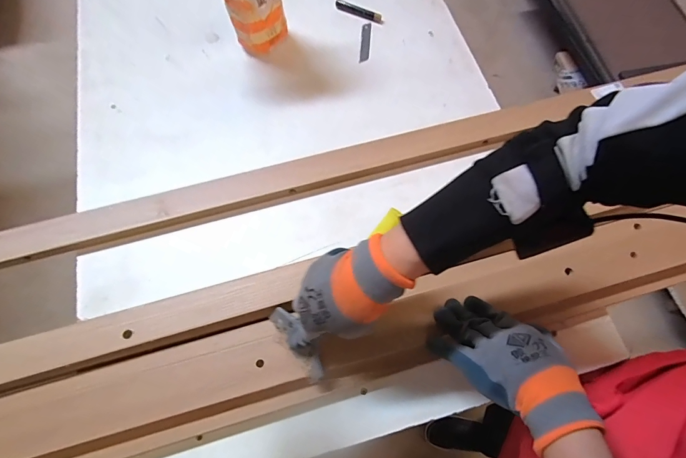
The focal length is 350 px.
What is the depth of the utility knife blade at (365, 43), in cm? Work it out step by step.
Edges: (367, 23), (363, 62)
True size ~ 7.3 cm
Apparent size = sqrt((367 - 363)**2 + (62 - 23)**2) = 39 px
Distance from the camera = focal length * true size / apparent size = 350 * 7.3 / 39 = 65.5 cm
